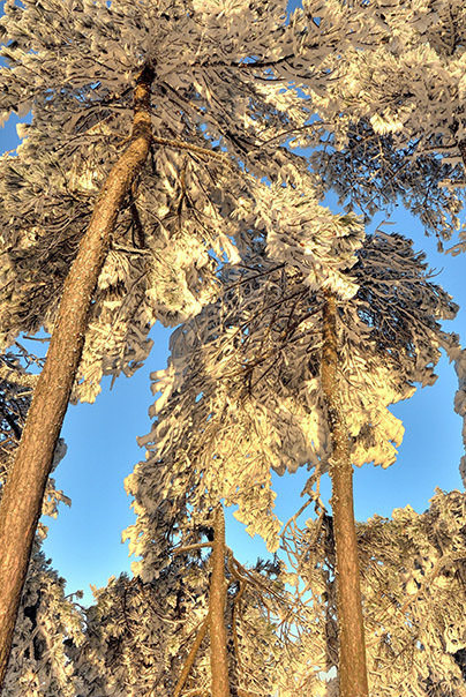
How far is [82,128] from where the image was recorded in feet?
33.2

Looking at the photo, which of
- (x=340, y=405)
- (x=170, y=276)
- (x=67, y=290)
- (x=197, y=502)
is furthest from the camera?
(x=197, y=502)

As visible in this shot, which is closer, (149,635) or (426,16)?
(426,16)

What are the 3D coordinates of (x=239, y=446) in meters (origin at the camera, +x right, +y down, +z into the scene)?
(0.17, 2.02, 12.89)

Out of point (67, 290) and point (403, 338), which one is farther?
point (403, 338)

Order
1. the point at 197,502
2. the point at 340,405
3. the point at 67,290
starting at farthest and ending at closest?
1. the point at 197,502
2. the point at 340,405
3. the point at 67,290

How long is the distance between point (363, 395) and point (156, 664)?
8202mm

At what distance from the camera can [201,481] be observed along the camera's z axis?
13.7m

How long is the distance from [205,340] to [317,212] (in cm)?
586

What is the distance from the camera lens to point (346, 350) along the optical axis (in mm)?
13098

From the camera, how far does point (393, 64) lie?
1242cm

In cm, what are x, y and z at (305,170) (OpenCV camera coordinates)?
(135, -335, 1064)

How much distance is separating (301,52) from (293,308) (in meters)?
5.18

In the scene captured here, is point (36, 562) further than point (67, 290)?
Yes

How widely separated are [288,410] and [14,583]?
25.7 feet

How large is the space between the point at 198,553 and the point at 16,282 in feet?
29.5

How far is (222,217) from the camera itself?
11.2 metres

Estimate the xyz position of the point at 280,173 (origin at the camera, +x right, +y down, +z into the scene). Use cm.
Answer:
(85, -311, 1009)

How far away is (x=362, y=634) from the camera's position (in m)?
10.2

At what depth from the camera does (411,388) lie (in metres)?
13.3

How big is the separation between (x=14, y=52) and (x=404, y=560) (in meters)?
12.6

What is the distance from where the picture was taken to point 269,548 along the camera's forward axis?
43.4 ft

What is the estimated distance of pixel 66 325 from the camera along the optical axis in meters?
7.76
